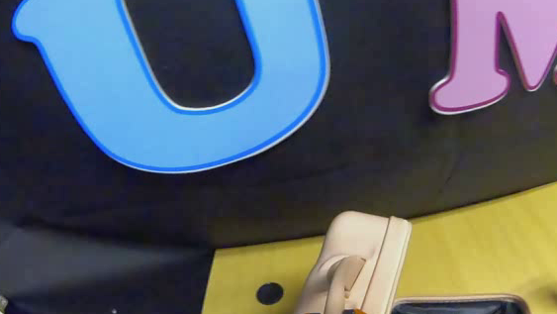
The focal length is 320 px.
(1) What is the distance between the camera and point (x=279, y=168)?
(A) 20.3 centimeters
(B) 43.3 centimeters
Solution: B
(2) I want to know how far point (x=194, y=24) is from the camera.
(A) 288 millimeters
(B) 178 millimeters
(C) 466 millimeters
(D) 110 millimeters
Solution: A
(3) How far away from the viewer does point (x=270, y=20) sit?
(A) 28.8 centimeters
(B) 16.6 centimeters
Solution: A
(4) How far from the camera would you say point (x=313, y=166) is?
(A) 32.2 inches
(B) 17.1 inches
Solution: B
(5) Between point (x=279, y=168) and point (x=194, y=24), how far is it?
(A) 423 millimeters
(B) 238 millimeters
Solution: B
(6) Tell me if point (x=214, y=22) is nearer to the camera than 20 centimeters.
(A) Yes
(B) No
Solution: B
